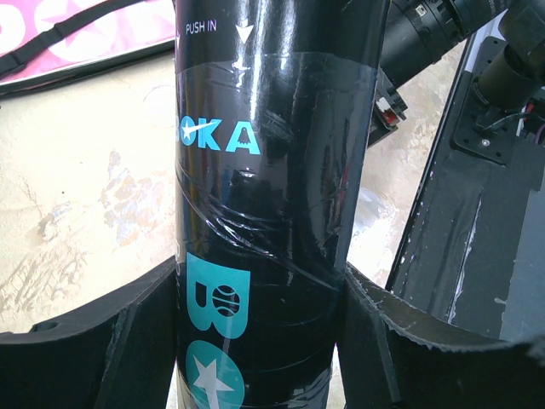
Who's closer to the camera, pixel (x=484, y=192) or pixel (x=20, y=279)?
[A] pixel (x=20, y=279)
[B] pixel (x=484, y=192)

A

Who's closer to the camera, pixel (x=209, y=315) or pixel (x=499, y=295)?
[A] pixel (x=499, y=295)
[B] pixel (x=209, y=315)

B

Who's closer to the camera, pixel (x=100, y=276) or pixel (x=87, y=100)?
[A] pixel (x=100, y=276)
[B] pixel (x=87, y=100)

A

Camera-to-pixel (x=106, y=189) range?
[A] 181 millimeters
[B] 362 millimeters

B

